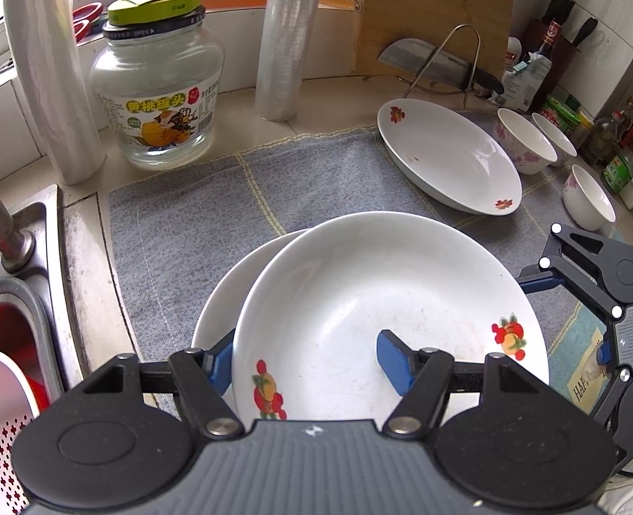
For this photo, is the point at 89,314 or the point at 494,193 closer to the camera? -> Of the point at 89,314 and the point at 494,193, nearest the camera position is the point at 89,314.
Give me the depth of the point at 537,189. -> The point at 537,189 lies at roughly 14.4 inches from the camera.
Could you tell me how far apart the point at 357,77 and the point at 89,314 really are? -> The vector from the point at 357,77 to the point at 89,314 has a length of 17.7 inches.
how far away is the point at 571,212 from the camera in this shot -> The camera's distance to the point at 571,212 comes out to 13.6 inches.
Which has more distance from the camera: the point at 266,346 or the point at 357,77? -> In terms of distance to the camera, between the point at 357,77 and the point at 266,346 the larger belongs to the point at 357,77.
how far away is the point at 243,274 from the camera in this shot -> From where the picture was taken, the point at 243,274 is about 6.4 inches away.
